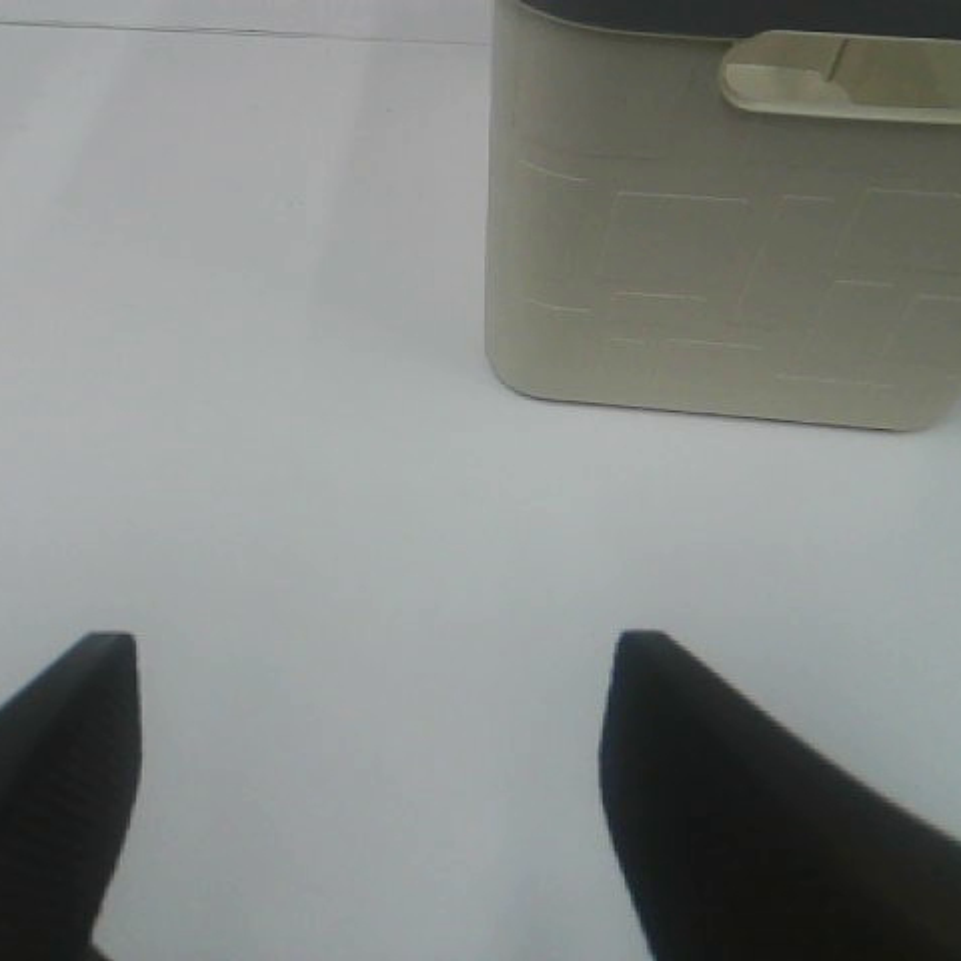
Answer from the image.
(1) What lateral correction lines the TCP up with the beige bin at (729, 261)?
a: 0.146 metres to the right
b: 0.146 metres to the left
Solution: a
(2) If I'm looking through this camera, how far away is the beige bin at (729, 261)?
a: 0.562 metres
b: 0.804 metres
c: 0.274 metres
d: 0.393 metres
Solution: d
